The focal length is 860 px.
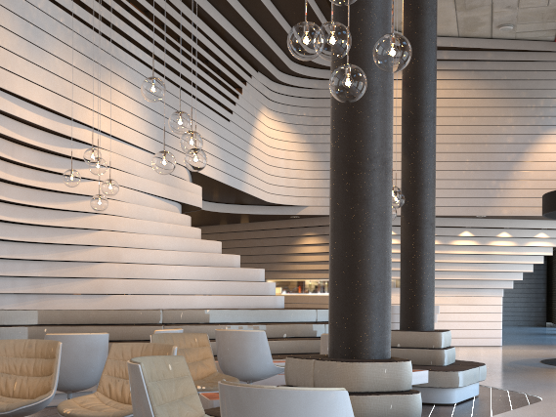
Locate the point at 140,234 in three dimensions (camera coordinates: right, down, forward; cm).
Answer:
(-162, 31, 1012)

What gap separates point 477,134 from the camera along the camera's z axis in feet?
57.6

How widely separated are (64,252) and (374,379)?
539 centimetres

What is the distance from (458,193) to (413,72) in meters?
8.23

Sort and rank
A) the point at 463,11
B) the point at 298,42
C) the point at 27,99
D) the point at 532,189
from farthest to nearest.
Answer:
the point at 532,189 > the point at 463,11 > the point at 27,99 > the point at 298,42

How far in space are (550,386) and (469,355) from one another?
208 inches

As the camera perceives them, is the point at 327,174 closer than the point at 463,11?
No

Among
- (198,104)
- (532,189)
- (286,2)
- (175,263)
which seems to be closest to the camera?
(175,263)

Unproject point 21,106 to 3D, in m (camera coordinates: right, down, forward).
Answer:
(-2.38, -0.93, 8.04)

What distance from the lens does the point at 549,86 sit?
57.7 feet

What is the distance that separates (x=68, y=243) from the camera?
9336 mm

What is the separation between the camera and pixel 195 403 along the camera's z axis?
176 inches

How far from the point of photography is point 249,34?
14685 mm

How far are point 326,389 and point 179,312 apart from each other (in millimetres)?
7175

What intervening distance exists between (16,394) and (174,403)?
1.85 meters

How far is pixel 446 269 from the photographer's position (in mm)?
18393

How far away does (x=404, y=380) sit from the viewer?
16.0 ft

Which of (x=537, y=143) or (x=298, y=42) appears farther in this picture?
(x=537, y=143)

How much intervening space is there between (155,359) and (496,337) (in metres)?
15.4

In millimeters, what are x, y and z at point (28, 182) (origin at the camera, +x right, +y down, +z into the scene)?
(-2488, -261, 8613)

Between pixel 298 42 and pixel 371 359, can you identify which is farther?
pixel 371 359

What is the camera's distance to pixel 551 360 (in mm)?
14516

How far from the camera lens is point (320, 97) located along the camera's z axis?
17.6 metres
